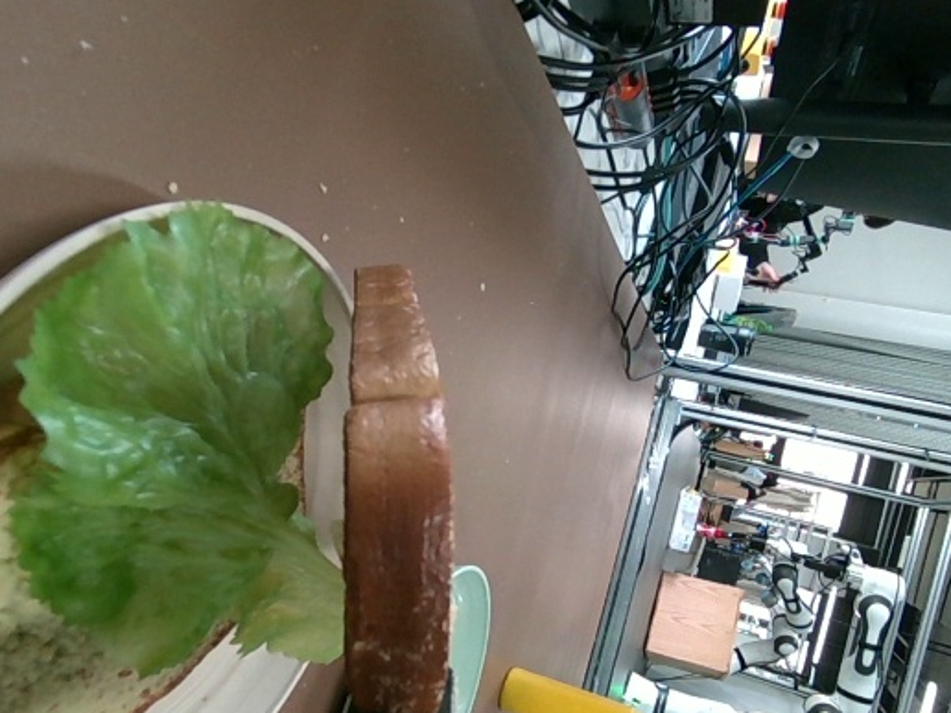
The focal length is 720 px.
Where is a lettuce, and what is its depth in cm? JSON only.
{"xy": [174, 367], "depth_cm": 18.0}
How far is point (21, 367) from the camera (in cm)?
15.1
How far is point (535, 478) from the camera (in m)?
0.70
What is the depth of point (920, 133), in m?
0.79
